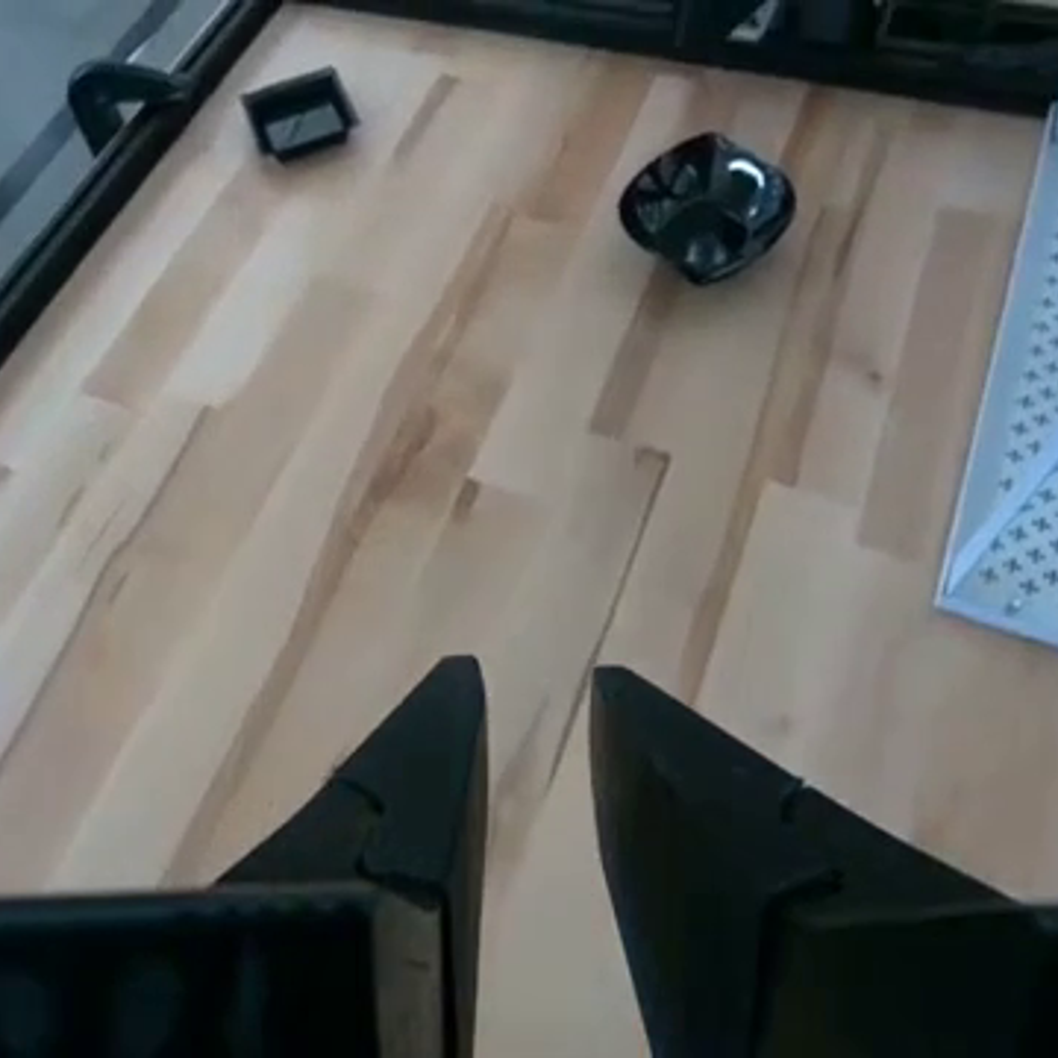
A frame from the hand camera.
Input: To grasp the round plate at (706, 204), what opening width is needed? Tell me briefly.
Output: About 7.9 centimeters, judging by the image.
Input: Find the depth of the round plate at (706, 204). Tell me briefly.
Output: Maybe 48.7 centimeters.
